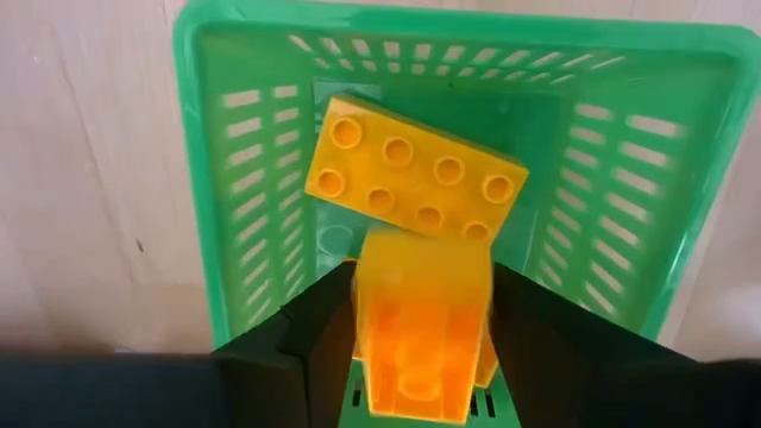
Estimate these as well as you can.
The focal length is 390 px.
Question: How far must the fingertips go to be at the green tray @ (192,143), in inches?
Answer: 2.7

